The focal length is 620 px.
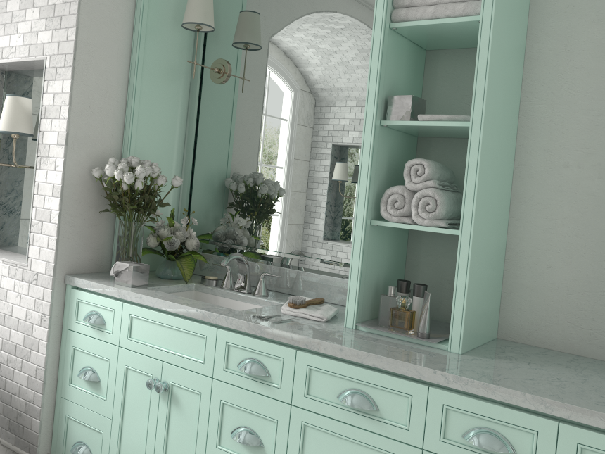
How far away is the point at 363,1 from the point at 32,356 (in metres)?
2.48

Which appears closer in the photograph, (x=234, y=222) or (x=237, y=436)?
(x=237, y=436)

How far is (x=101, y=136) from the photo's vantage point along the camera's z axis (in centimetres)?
329

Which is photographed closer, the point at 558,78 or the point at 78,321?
the point at 558,78

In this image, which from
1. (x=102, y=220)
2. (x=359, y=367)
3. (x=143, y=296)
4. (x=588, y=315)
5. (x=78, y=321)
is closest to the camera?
(x=359, y=367)

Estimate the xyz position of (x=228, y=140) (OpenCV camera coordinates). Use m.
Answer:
(-0.43, -0.50, 3.55)

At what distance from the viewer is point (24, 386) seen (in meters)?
3.26

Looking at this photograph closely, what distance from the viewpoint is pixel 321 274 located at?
3179mm

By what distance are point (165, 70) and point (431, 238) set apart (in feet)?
5.91

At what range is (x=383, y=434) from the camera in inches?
86.8

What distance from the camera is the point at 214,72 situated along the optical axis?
140 inches

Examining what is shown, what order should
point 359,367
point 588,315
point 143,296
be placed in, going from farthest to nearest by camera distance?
point 143,296 > point 588,315 > point 359,367

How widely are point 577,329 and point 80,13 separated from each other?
2729 mm

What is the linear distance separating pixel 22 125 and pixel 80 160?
0.38 meters

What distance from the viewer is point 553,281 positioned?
2.58 meters

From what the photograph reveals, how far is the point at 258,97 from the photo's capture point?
3429 millimetres

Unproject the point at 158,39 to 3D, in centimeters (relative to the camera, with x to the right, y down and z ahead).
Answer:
(-81, -106, 346)

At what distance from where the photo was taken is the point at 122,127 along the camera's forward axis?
11.1 feet

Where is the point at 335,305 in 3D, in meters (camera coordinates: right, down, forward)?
(0.16, 0.39, 3.12)

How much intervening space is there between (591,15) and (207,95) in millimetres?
2072

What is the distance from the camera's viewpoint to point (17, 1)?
3375 mm

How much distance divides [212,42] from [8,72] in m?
1.28

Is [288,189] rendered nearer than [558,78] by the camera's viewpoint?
No
